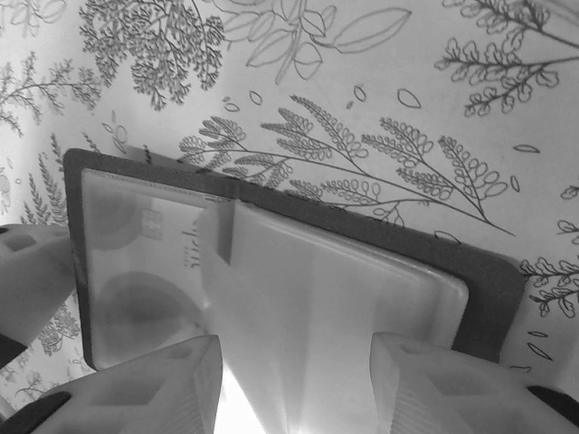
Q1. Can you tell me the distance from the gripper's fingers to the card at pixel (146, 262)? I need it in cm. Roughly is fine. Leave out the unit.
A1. 7

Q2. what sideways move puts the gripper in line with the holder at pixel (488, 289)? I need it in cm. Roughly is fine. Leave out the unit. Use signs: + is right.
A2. 5

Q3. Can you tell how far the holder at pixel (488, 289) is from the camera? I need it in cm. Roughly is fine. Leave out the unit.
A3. 9

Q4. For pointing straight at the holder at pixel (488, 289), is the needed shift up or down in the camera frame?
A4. up

